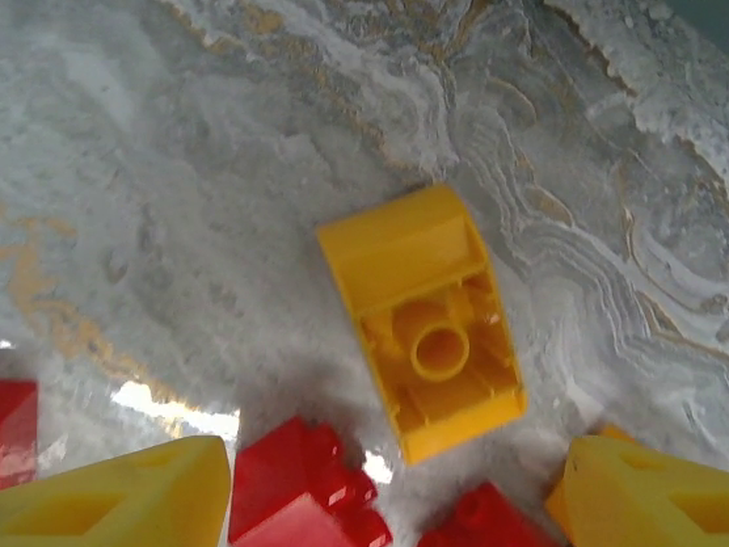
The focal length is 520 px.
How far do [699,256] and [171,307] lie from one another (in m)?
0.14

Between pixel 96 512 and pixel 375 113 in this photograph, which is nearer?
pixel 96 512

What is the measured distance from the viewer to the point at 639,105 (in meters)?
0.13

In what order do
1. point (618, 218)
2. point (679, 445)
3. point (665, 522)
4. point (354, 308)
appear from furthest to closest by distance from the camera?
1. point (679, 445)
2. point (618, 218)
3. point (354, 308)
4. point (665, 522)

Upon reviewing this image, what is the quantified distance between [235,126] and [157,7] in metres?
0.03

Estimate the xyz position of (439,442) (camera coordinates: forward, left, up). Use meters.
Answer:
(0.118, -0.017, -0.039)

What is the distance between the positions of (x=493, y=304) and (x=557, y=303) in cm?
3.8

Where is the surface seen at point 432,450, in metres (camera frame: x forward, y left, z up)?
(0.119, -0.016, -0.041)

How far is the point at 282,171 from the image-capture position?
0.12 m

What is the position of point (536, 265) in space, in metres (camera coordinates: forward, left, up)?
(0.134, -0.046, 0.002)

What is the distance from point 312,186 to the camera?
0.392ft

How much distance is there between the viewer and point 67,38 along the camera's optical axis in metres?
0.10

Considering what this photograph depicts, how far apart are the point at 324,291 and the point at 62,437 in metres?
0.07

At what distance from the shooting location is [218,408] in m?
0.13

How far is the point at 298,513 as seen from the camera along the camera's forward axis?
4.06 inches

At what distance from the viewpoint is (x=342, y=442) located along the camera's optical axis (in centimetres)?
13.5

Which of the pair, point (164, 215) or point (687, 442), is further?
point (687, 442)

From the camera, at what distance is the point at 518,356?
5.50 inches

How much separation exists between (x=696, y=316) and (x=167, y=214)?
0.488 feet

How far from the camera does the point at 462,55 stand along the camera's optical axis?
11.9 cm

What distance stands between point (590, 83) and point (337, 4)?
0.214 ft

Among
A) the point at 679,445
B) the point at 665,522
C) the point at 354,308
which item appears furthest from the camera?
the point at 679,445

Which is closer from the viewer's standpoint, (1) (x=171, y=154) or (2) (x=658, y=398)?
(1) (x=171, y=154)
